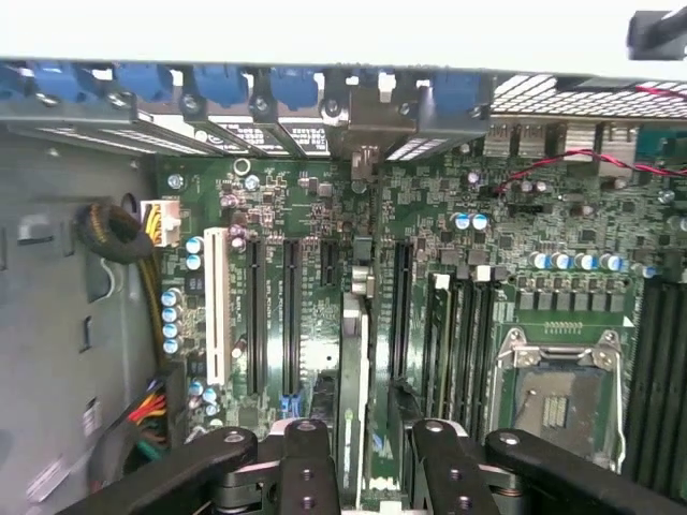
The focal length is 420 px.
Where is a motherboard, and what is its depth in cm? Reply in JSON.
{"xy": [476, 289], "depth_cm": 23.6}
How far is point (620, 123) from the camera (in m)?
0.20
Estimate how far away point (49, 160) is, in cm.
15.5
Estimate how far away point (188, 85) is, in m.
0.12
